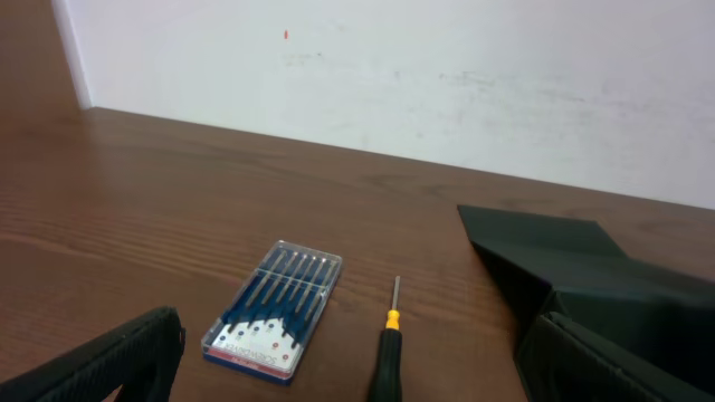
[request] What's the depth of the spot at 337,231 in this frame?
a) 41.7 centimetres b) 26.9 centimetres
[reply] a
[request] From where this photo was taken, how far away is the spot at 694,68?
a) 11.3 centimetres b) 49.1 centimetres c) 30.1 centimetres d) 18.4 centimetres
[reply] b
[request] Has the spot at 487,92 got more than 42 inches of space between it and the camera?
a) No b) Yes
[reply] a
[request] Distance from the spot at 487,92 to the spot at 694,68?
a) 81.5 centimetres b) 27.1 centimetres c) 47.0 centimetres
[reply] b
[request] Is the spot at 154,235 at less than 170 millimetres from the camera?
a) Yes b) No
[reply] b
